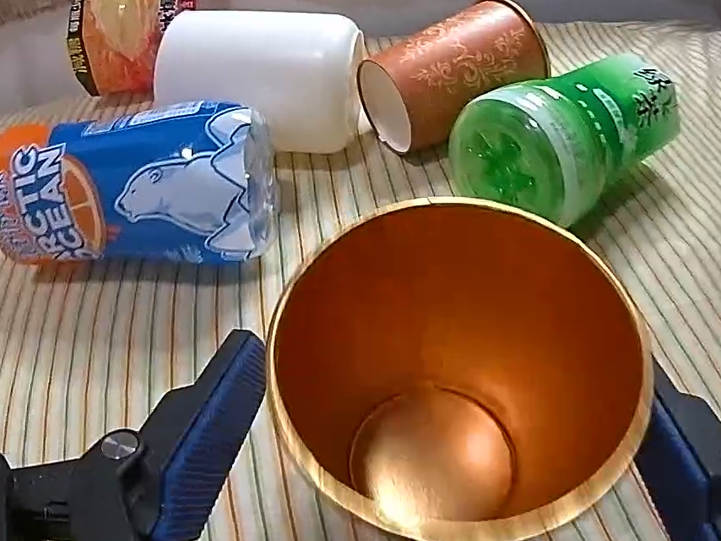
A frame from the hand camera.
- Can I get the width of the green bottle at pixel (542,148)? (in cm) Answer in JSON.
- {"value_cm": 5.7}
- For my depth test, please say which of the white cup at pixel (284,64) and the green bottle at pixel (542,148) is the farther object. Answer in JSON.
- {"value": "white cup"}
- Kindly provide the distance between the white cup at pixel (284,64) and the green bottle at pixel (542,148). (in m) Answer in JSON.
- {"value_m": 0.122}
